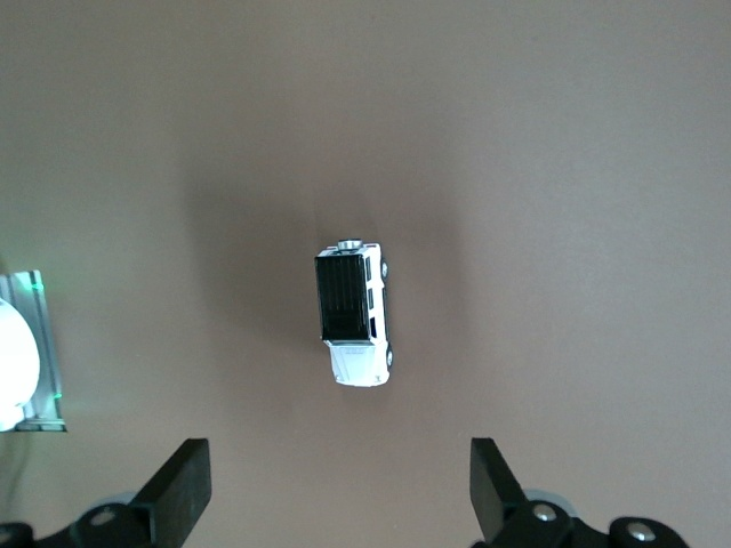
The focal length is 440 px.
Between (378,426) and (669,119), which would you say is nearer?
(669,119)

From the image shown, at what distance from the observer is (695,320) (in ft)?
1.11

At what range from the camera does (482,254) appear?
0.38m

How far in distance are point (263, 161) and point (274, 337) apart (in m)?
0.17

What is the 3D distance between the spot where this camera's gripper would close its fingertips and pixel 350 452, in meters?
0.29

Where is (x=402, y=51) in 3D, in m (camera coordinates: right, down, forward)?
(0.028, -0.192, 0.371)

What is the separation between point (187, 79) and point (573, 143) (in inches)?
14.07

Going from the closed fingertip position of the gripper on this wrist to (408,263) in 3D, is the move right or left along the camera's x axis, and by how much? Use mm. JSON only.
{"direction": "right", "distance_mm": 45}

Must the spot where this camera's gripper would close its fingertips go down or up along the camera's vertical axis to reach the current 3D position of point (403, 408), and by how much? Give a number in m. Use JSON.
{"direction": "down", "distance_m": 0.058}

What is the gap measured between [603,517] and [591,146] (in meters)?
0.31

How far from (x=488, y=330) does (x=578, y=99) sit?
0.648ft

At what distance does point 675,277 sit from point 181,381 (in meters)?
0.47

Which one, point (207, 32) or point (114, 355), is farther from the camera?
point (114, 355)

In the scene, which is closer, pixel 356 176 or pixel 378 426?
pixel 356 176

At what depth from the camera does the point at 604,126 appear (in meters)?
0.34

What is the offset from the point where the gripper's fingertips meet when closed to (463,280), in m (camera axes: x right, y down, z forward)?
(0.092, -0.061, 0.219)

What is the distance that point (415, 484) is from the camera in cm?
42.0

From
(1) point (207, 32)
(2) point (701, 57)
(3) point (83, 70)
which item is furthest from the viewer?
(3) point (83, 70)

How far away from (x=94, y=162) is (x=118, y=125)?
5.1 cm

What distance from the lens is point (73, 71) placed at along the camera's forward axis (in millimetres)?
460

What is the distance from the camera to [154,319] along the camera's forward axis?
47.5 centimetres

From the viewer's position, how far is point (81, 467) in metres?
0.54

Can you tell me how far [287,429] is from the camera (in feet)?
1.47

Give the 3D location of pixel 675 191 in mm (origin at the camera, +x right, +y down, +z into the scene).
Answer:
(232, -66, 332)

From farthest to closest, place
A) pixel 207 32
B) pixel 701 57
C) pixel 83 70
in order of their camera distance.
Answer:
1. pixel 83 70
2. pixel 207 32
3. pixel 701 57

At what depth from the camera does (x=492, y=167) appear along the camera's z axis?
0.36 meters

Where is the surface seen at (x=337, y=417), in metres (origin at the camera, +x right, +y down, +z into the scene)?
(-0.031, 0.135, 0.432)
